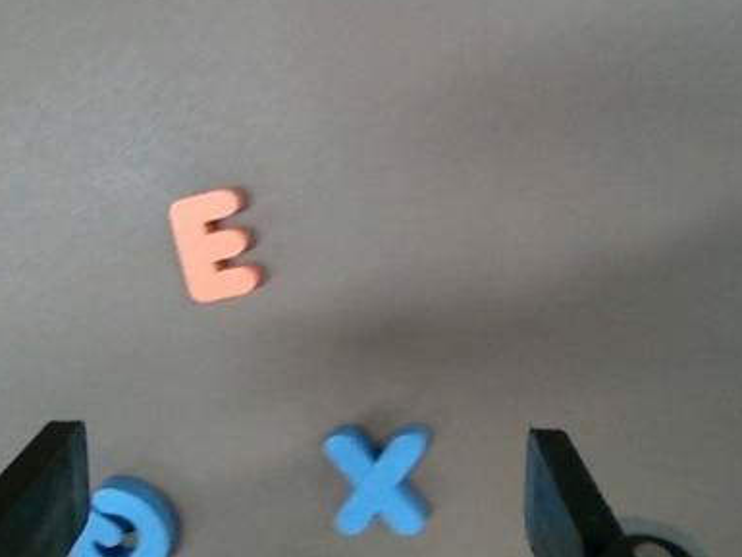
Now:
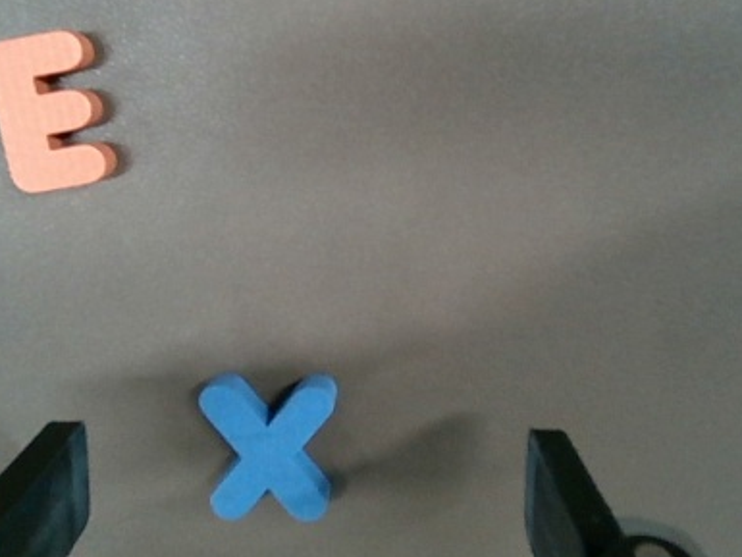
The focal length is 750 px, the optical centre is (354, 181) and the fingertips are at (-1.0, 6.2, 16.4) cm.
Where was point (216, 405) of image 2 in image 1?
[336, 450]
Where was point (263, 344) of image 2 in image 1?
[371, 401]
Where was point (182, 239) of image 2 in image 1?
[308, 328]
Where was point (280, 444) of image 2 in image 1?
[384, 477]
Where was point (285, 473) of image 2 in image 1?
[389, 499]
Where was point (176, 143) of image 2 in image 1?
[302, 258]
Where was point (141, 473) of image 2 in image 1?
[284, 502]
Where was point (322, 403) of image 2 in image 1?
[416, 445]
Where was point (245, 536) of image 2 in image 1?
[362, 548]
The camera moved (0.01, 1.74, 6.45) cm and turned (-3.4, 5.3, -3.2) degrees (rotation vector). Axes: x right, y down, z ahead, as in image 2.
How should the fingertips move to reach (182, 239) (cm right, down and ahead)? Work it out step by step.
In image 1: (308, 328)
Lens distortion: small
Corrected for the turn = (308, 328) rotated by (3.4, -5.3, 3.2) degrees = (232, 279)
Shift in x = 232 - 182 = 50 px
Pixels from centre = 232 - 354 = -122 px
Depth = (focal length * move right - pixels from centre * move ahead) / shift = (750 * 0.01 - (-122) * 6.45) / 50 = (7.5 - (-786.9)) / 50 = 794.4 / 50 = 15.9 cm
Right of the camera = (x - centre x) * depth / focal length = (182 - 354) * 15.9 / 750 = -3.6 cm
Down from the camera = (y - centre y) * depth / focal length = (239 - 181) * 15.9 / 750 = 1.2 cm
Offset = (right, down, depth) - fingertips = (-3.6, 1.2, 15.9) - (-1.0, 6.2, 16.4) = (-2.6, -5.0, -0.5) cm
Between the fingers? no
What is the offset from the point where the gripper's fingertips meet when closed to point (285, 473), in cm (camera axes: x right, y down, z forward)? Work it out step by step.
In image 1: (389, 499)
Lens distortion: small
Corrected for the turn = (389, 499) rotated by (3.4, -5.3, 3.2) degrees = (303, 448)
Shift in y = 448 - 473 = -25 px
Pixels from centre = 448 - 181 = 267 px
Depth = (focal length * move down - pixels from centre * move ahead) / shift = (750 * 1.74 - 267 * 6.45) / (-25) = (1305 - 1722.15) / (-25) = -417.15 / (-25) = 16.7 cm
Right of the camera = (x - centre x) * depth / focal length = (285 - 354) * 16.7 / 750 = -1.5 cm
Down from the camera = (y - centre y) * depth / focal length = (473 - 181) * 16.7 / 750 = 6.5 cm
Offset = (right, down, depth) - fingertips = (-1.5, 6.5, 16.7) - (-1.0, 6.2, 16.4) = (-0.5, 0.3, 0.3) cm
Between the fingers? yes
